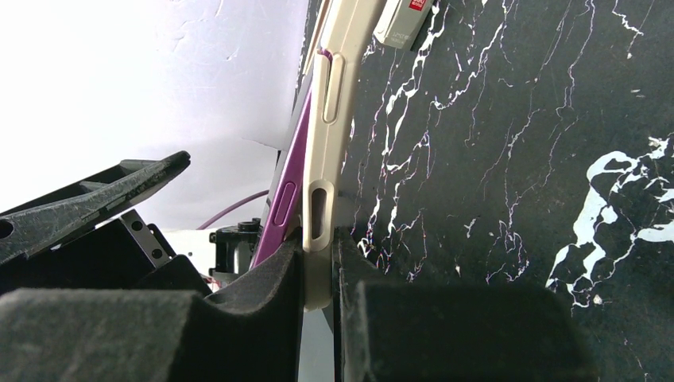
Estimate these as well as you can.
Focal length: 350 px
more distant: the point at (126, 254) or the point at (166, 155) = the point at (166, 155)
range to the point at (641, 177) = 156 mm
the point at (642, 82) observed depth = 157 mm
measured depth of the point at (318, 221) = 116 mm
